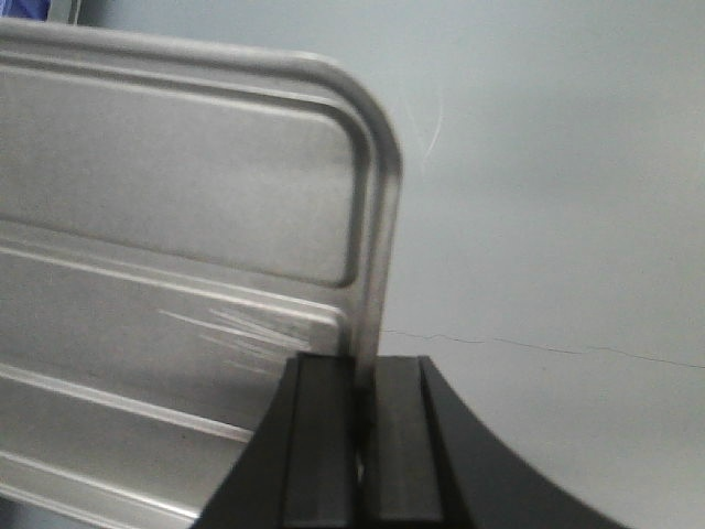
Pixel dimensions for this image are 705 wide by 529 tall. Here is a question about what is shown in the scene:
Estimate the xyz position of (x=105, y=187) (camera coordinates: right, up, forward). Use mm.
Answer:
(-55, 13, 122)

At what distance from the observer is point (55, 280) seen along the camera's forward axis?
13.3cm

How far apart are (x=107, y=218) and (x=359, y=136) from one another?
0.06m

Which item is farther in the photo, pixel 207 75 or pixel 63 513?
pixel 63 513

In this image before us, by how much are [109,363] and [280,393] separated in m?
0.06

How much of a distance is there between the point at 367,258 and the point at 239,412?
51 millimetres

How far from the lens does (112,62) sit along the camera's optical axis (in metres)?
0.11

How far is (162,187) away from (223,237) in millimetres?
17

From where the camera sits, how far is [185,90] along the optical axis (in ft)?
0.36

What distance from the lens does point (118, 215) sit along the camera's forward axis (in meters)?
0.12

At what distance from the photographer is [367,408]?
0.10 metres

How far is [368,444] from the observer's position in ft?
0.29

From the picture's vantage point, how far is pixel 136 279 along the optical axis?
5.01 inches

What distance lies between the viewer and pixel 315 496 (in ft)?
0.24

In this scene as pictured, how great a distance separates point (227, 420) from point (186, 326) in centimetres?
2.5

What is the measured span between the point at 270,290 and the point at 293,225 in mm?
16

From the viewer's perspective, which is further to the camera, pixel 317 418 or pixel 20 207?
pixel 20 207

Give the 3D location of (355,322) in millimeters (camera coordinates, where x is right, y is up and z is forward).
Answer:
(1, -16, 113)

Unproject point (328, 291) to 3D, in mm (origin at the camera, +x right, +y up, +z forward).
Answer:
(-5, -9, 115)

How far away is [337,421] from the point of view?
0.292ft
